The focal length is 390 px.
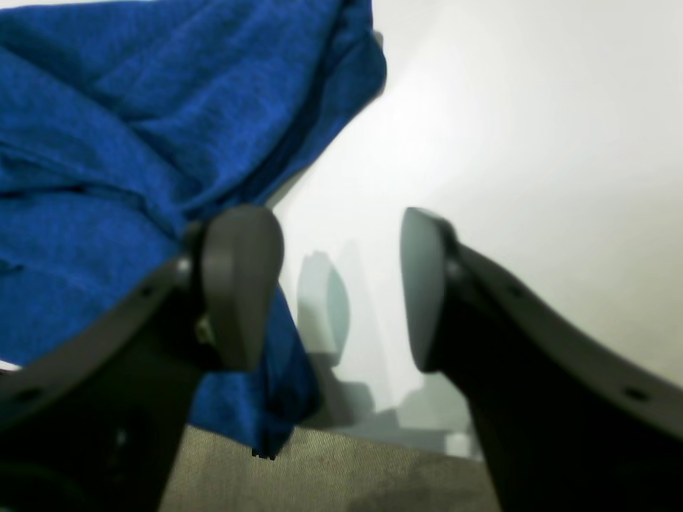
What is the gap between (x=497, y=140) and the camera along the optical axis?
0.146 m

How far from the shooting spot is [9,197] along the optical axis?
19.3 centimetres

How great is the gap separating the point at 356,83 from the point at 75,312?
17.6 centimetres

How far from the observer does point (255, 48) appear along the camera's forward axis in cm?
15.9

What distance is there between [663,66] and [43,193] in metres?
0.264

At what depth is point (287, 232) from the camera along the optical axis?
0.555 ft

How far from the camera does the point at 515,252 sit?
0.149 m

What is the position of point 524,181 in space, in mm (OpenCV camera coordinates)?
(69, -28, 145)

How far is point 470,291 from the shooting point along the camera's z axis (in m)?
0.078

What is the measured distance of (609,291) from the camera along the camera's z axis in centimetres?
14.2

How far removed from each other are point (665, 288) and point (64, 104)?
256mm

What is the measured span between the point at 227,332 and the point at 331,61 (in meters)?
0.115

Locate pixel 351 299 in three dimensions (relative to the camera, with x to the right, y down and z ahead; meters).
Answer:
(0.005, 0.019, 0.166)

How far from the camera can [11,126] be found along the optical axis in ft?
0.581

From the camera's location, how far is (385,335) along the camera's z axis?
16.5 centimetres

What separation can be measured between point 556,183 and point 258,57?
127 millimetres

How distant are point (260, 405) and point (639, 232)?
0.160 meters

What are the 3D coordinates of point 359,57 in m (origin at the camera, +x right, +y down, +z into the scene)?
(0.007, -0.076, 0.149)
